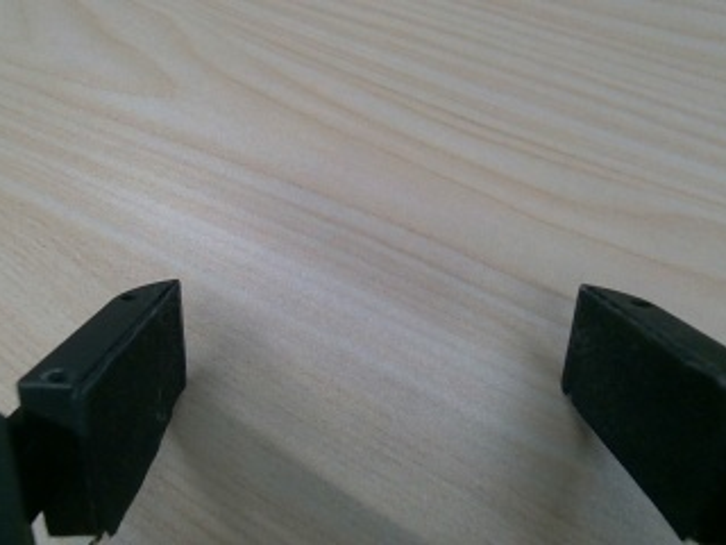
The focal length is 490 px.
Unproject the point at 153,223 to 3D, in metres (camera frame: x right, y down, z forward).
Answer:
(-0.052, -0.012, 0.119)

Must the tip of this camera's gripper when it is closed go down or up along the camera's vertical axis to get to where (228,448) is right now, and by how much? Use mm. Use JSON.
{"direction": "down", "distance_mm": 26}

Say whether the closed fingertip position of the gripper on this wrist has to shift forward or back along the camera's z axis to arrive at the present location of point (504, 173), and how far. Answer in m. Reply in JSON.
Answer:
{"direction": "forward", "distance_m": 0.022}

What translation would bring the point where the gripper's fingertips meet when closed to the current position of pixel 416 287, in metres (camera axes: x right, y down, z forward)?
(0.012, -0.005, 0.003)

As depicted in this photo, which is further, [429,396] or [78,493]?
[429,396]

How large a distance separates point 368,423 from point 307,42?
0.389 feet

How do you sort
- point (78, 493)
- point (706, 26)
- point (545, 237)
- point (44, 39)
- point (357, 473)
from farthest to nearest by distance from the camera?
point (706, 26) → point (44, 39) → point (545, 237) → point (357, 473) → point (78, 493)

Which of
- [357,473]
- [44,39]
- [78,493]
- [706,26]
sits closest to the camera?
[78,493]

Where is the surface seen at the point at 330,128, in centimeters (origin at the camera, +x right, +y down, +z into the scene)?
(-0.9, -4.0, 13.8)

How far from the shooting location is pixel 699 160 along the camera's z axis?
0.463 feet

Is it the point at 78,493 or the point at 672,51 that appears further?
the point at 672,51

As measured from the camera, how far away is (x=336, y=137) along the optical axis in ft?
0.447

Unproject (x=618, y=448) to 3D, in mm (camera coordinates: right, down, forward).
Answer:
(41, 28, 82)

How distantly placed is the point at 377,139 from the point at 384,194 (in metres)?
0.019

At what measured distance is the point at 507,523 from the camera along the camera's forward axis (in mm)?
94

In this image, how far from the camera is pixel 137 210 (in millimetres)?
120

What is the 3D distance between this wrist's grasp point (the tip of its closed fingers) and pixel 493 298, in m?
0.030

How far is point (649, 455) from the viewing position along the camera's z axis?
0.076 meters

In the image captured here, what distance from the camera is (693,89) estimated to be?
0.154 metres

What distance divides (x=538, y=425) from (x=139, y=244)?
0.324ft

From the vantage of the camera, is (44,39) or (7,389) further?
(44,39)

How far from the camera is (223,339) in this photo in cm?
10.6

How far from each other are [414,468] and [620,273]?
6.8 centimetres

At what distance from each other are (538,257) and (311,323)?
5.7cm

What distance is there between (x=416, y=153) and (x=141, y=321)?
0.089 metres

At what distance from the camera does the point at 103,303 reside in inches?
4.24

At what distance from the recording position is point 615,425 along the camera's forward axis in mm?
82
